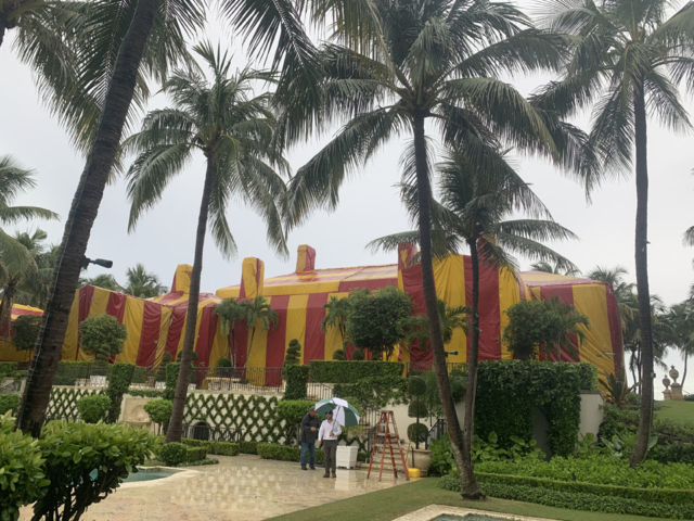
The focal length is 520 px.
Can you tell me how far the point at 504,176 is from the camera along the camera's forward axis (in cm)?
1017

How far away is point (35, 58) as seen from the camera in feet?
28.9

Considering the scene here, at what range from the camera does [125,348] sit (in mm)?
28703

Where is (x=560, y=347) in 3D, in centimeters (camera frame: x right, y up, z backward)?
(802, -328, -1959)

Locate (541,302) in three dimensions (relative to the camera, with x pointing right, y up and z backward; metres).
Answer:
(7.12, -1.53, -19.06)

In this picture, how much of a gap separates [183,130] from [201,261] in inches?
135

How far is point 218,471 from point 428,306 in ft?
20.5

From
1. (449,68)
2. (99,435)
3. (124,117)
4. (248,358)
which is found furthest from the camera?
(248,358)

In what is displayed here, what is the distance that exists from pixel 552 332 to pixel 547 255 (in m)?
5.51

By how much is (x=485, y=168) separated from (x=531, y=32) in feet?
8.29

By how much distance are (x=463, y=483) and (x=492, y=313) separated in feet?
40.0

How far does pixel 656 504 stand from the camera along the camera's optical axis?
8.57m

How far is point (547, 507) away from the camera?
29.1 feet

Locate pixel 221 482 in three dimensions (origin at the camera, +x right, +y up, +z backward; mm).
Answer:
(-2439, -4318, -10141)

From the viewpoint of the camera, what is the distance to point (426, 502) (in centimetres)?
874

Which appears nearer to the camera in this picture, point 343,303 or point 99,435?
point 99,435

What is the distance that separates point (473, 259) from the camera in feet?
43.3

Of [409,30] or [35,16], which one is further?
[409,30]

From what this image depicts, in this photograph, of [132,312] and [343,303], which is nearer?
[343,303]

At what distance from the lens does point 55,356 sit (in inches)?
185

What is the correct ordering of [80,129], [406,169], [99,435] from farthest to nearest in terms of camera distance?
[406,169], [80,129], [99,435]

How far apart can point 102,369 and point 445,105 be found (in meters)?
19.2

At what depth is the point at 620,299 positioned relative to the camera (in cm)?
3472
